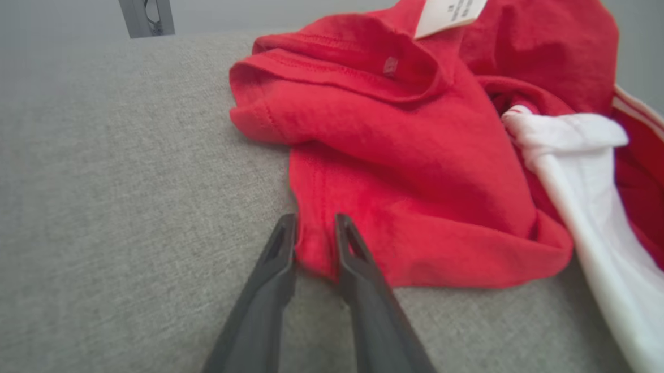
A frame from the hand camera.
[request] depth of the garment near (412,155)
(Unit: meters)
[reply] 0.111 meters
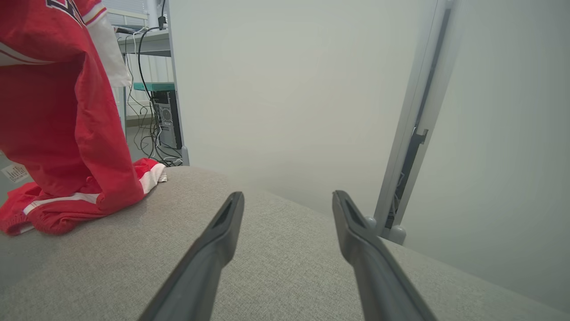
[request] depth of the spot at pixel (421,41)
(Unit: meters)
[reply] 0.437 meters
